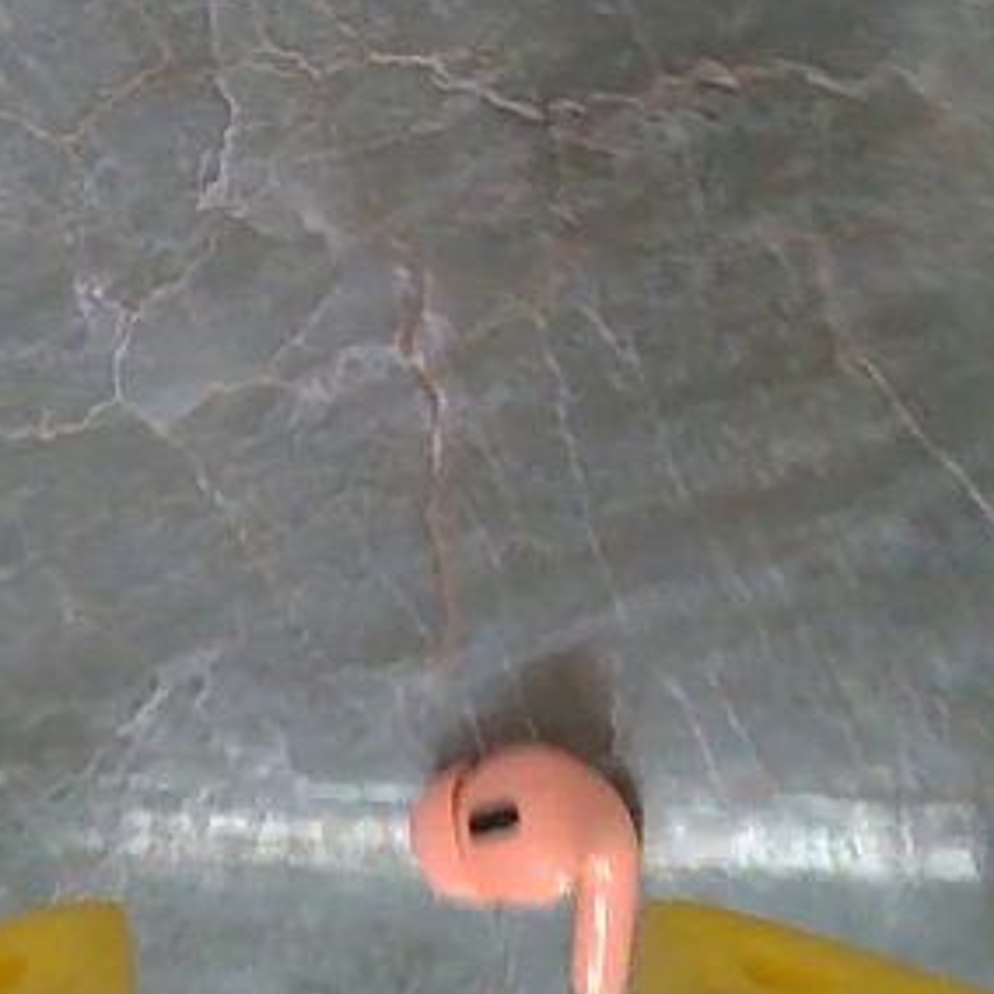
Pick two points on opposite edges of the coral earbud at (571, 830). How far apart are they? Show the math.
True size: about 1.5 cm
Endpoints: (516, 904), (607, 784)
Size in pixels = sqrt((607 - 516)^2 + (904 - 784)^2) = 151 px
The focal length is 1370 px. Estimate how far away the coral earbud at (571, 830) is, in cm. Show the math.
Depth = focal length * true size / size in pixels = 1370 * 1.5 / 151 = 13.6 cm
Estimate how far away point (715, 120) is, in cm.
12.1
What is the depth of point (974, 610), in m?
0.129
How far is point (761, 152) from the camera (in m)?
0.121
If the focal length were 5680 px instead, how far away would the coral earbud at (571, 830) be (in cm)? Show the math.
Depth = focal length * true size / size in pixels = 5680 * 1.5 / 151 = 56.4 cm
